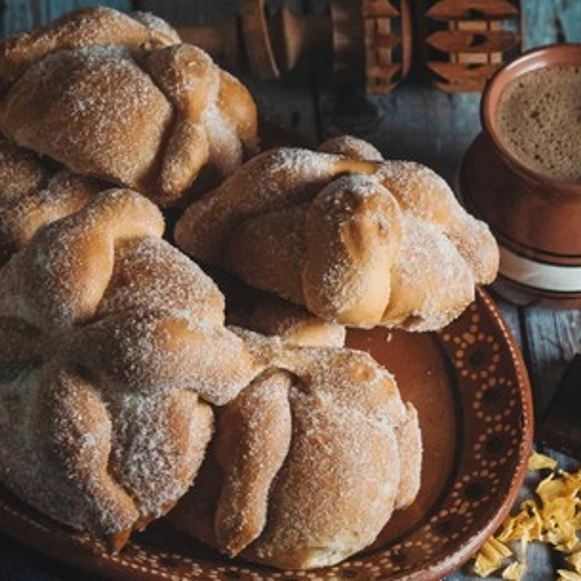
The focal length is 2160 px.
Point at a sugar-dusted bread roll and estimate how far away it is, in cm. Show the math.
Location: (98, 366)
Endpoints: (94, 534), (109, 191)
Size in the image = sqrt((109 - 94)**2 + (534 - 191)**2) = 343 px
Real size ~ 11.0 cm
Distance = focal length * real size / size in the image = 2160 * 11.0 / 343 = 69.3 cm
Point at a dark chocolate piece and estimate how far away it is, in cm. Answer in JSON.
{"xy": [576, 418], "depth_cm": 83.6}
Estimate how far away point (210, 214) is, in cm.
73.8
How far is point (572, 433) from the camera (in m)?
0.831
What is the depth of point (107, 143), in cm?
73.8
